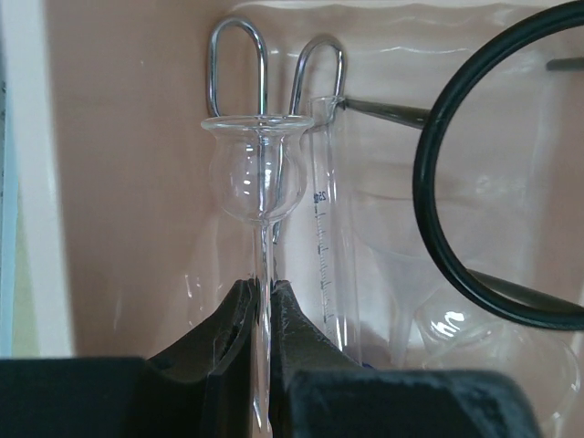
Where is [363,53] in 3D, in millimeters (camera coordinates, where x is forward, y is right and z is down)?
(209, 38, -88)

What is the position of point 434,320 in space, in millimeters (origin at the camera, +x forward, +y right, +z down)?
(235, 85, 61)

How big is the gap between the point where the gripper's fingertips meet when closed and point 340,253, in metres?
0.09

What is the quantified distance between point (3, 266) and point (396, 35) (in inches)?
12.27

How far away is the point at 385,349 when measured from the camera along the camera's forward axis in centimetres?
24.2

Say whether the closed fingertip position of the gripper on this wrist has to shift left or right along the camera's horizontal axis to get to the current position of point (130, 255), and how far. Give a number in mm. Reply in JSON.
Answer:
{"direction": "left", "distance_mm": 46}

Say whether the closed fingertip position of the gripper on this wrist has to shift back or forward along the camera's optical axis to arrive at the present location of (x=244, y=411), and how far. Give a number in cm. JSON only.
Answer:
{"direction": "back", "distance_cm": 6.6}

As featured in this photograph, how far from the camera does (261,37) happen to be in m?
0.20

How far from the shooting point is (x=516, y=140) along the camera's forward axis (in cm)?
21.0

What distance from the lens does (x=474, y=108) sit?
210 millimetres

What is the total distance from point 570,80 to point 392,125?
0.300 feet

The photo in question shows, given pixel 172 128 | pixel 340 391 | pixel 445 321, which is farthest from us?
pixel 445 321

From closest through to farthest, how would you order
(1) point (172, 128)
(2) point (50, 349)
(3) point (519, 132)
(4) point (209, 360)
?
1. (4) point (209, 360)
2. (2) point (50, 349)
3. (1) point (172, 128)
4. (3) point (519, 132)

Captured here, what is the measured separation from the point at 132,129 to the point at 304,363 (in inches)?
3.80

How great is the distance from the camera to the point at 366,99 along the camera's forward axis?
21.4 cm

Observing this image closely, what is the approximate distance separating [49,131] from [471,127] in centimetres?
19.8

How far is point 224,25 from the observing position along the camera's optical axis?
191 millimetres

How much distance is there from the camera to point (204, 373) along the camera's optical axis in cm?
6.6

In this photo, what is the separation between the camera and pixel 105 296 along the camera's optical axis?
11.9 centimetres

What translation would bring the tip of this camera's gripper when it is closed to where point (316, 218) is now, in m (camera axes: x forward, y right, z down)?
(0.078, 0.023, -0.027)

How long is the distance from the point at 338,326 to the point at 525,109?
0.16 metres

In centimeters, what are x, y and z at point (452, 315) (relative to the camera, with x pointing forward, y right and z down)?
(23.3, 9.5, 5.7)

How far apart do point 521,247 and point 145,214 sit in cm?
19.9

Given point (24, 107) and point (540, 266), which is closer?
point (24, 107)

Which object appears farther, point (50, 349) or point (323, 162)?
point (323, 162)

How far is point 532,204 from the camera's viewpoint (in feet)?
0.71

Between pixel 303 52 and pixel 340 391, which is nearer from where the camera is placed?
pixel 340 391
